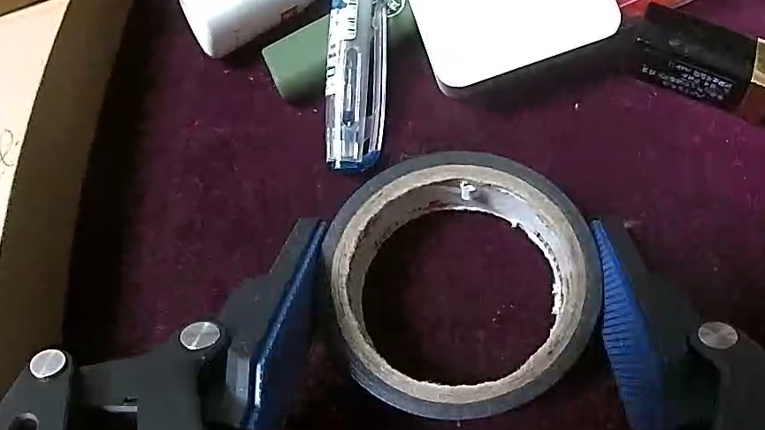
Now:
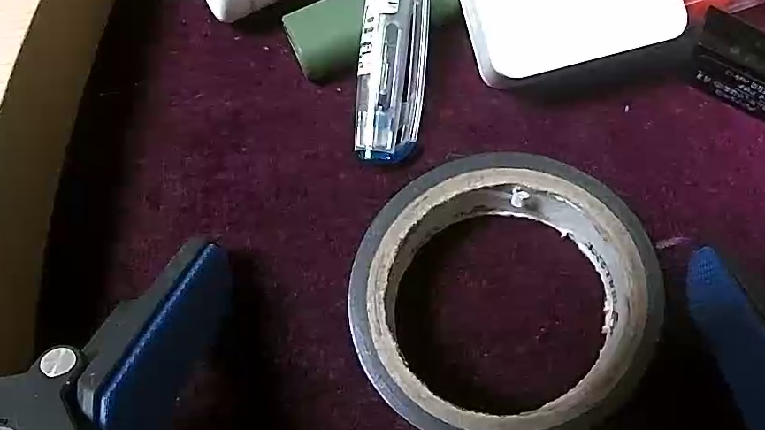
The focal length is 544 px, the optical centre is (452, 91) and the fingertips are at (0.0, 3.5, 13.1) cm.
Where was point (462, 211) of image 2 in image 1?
[418, 206]
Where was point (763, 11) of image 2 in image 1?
out of view
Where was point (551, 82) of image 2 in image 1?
[496, 87]
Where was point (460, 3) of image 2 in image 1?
[415, 23]
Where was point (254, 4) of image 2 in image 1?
[238, 40]
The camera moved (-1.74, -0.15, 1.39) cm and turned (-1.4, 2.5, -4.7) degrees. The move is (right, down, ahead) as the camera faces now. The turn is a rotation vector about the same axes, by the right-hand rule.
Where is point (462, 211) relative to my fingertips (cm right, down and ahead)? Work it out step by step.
Same point in image 1: (418, 206)
Lens distortion: small
Without the rotation = (418, 206) rotated by (1.4, -2.5, 4.7) degrees = (386, 188)
Shift in x = 386 − 462 = -76 px
Pixels from centre = 386 − 452 = -66 px
Depth = (focal length × move right − pixels from centre × move ahead) / shift = (544 × (-1.74) − (-66) × 1.39) / (-76) = (-946.56 − (-91.74)) / (-76) = -854.82 / (-76) = 11.2 cm
Right of the camera = (x − centre x) × depth / focal length = (462 − 452) × 11.2 / 544 = 0.2 cm
Down from the camera = (y − centre y) × depth / focal length = (211 − 91) × 11.2 / 544 = 2.5 cm
From the fingertips = (right, down, depth) − fingertips = (0.2, 2.5, 11.2) − (0.0, 3.5, 13.1) = (0.2, -1.0, -1.9) cm
Would the fingertips close on that exact spot? maybe
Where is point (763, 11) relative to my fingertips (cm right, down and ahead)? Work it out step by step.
Same point in image 1: out of view, so can't triangulate
Estimated depth ≈ 14.9 cm
Right of the camera ≈ 9.7 cm
Down from the camera ≈ -2.5 cm
From the fingertips = (right, down, depth) − fingertips = (9.7, -2.5, 14.9) − (0.0, 3.5, 13.1) = (9.7, -6.0, 1.8) cm
Would the fingertips close on that exact spot? no
